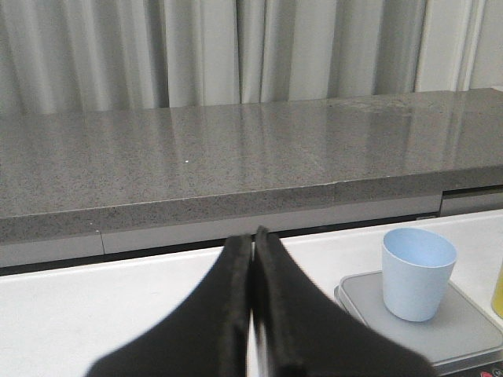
| the cup at (418, 255) measured length | 101 mm |
